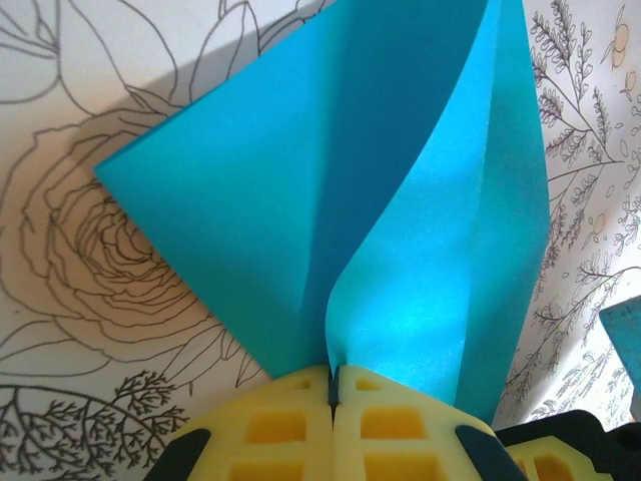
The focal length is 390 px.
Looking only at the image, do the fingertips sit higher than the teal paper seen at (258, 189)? no
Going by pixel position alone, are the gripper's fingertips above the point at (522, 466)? yes
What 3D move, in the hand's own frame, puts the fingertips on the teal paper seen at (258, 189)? 1.3 cm left, 5.0 cm up, 0.4 cm back
